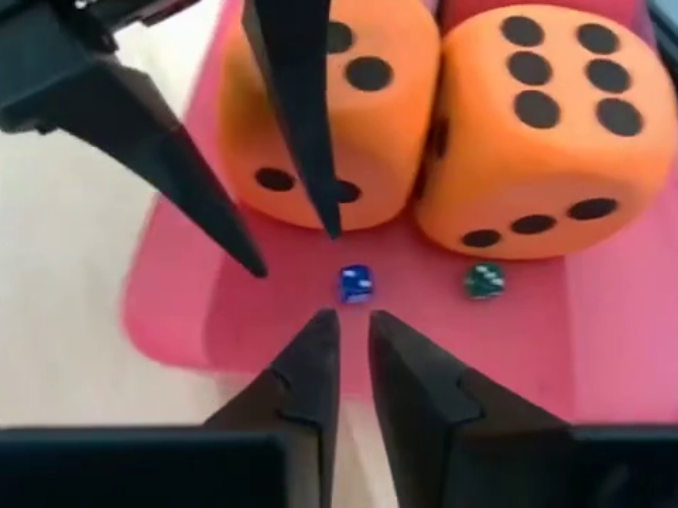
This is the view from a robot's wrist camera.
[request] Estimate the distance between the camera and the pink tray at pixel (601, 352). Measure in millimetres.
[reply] 210
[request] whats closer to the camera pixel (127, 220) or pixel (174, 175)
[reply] pixel (174, 175)
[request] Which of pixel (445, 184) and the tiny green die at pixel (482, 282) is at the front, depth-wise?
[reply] pixel (445, 184)
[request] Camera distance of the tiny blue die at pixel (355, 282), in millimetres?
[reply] 204
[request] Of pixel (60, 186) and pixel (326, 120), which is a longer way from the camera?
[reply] pixel (60, 186)
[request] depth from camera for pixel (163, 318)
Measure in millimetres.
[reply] 199
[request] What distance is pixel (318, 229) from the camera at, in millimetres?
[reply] 223
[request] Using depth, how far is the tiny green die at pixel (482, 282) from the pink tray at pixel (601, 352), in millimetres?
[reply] 61
